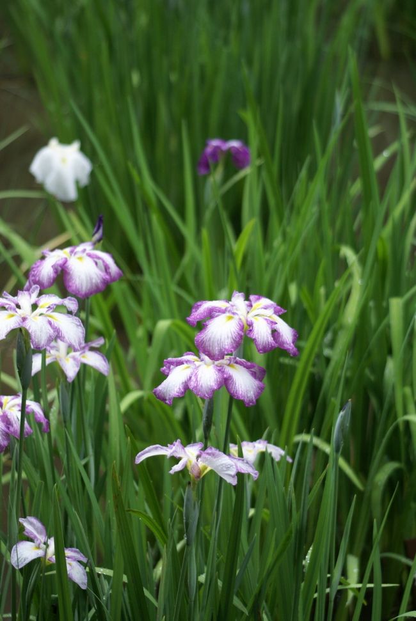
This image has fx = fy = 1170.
Estimate how far from the lens the drooping petal at pixel (220,336) is.
1.31 metres.

Estimate how far from the lens the flower cluster at pixel (46,551) is.
1.37 metres.

Estimate how far from the lens the unopened bud at pixel (342,427) is.
1.39 metres.

Estimate how far from the lens the iris flower at pixel (200,460) is.
1.32 metres.

Estimate how far from the lens the green sheath at flower base at pixel (24,359) is.
1.33 metres.

Estimate how far from the lens the surface at (404,518) is.
1.88 metres.

the depth at the surface at (13,404)?
1.44 metres.

